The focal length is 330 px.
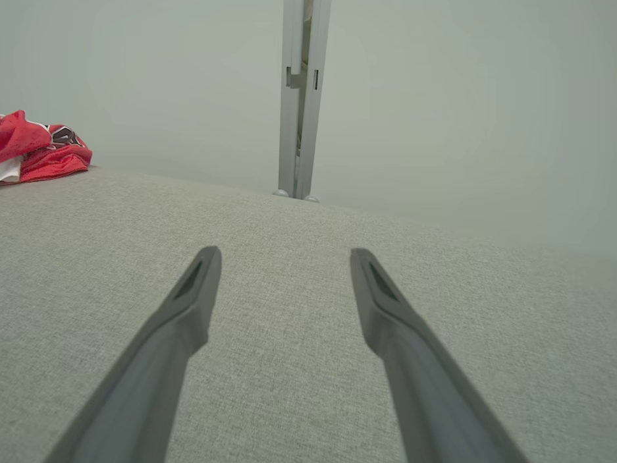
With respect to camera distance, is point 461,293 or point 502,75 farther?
point 502,75

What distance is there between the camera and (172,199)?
40.0 cm

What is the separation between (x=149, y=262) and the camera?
11.14 inches

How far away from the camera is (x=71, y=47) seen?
0.68 m

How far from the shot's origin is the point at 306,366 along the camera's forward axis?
21.5 cm

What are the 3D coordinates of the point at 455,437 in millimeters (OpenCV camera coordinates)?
(24, 34, 56)

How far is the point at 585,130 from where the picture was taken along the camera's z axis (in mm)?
593

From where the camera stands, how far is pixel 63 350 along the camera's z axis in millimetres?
203

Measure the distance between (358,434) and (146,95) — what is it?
0.78 metres

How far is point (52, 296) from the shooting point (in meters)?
0.24

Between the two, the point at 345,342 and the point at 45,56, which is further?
the point at 45,56

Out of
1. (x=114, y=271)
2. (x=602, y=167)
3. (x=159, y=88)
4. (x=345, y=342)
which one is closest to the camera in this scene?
(x=345, y=342)

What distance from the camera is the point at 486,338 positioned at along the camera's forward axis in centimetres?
25.5

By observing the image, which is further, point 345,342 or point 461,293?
point 461,293

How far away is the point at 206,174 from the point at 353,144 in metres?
0.36

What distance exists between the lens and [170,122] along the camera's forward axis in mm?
725

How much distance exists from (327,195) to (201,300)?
676 millimetres

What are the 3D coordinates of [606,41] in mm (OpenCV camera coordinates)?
(466, -298, 526)

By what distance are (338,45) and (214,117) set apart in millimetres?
296

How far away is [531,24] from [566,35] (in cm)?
5.8

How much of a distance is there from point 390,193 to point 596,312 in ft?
1.47

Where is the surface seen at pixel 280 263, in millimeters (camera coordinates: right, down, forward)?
(-26, 30, 300)

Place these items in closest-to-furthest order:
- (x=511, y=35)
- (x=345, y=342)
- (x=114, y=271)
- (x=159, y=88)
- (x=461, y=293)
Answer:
(x=345, y=342), (x=114, y=271), (x=461, y=293), (x=511, y=35), (x=159, y=88)
